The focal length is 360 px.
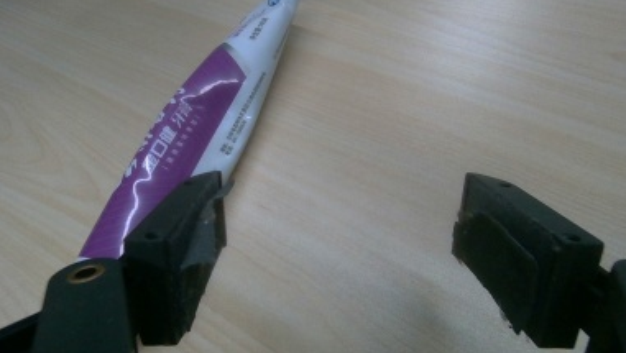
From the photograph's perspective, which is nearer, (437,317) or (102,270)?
(102,270)

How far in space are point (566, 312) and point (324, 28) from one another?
0.191 metres

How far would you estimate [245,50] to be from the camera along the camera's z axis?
0.540 feet

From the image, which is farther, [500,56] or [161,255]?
[500,56]

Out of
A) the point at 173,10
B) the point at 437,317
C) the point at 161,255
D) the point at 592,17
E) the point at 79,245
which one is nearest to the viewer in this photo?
the point at 161,255

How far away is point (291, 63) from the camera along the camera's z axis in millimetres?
200

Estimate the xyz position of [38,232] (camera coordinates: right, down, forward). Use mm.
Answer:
(-121, 25, 156)

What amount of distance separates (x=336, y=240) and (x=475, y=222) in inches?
2.56

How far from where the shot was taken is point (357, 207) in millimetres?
150

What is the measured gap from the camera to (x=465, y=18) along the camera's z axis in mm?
209

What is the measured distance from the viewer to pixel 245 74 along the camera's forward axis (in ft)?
0.528

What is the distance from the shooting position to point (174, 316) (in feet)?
0.219

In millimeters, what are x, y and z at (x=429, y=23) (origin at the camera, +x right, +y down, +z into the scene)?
(69, -90, 209)

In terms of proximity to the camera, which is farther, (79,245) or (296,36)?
(296,36)

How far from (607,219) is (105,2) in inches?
12.56

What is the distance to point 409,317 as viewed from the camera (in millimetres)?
127

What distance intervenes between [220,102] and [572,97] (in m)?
0.167

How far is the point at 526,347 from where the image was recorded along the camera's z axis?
4.70 inches

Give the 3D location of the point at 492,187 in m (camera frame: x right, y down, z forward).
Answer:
(0.042, 0.003, 0.084)

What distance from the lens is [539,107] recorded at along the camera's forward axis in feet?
0.559

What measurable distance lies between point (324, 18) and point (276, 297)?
6.63 inches

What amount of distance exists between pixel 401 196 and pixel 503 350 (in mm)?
64

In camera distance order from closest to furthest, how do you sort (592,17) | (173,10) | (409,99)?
(409,99)
(592,17)
(173,10)
